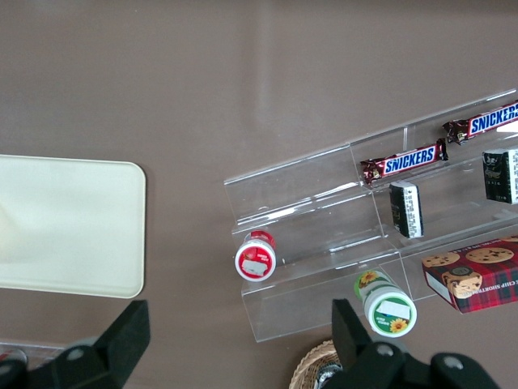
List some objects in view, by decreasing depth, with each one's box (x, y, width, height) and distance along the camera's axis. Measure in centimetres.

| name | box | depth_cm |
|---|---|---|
| wicker basket | [289, 340, 51, 49] | 60.0 |
| clear plastic organizer | [224, 89, 294, 252] | 58.4 |
| snickers chocolate bar | [360, 138, 88, 47] | 49.0 |
| small black box | [389, 182, 34, 56] | 43.3 |

